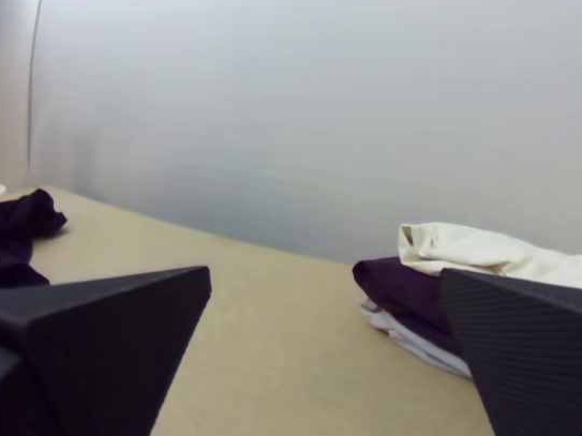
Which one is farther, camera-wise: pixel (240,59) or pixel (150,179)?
pixel (150,179)
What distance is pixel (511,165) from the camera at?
about 56.4 centimeters
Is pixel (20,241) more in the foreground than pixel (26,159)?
yes
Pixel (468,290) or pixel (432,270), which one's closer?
pixel (468,290)
